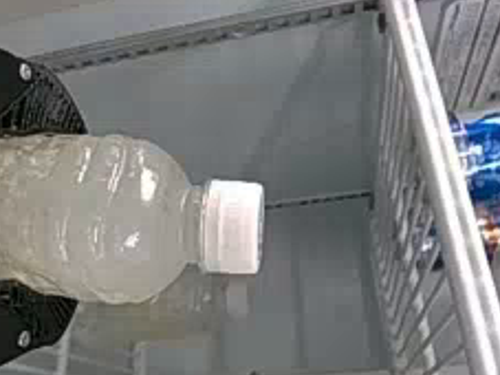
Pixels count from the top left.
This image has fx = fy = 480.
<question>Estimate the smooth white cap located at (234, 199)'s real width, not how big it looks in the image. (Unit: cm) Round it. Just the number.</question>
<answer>2</answer>
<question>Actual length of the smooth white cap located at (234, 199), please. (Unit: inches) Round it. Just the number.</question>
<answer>1</answer>
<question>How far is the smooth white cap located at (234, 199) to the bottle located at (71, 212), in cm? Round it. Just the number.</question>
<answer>5</answer>
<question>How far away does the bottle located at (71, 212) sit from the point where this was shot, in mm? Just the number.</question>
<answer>137</answer>
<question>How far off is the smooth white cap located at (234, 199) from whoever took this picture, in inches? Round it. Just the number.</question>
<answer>6</answer>
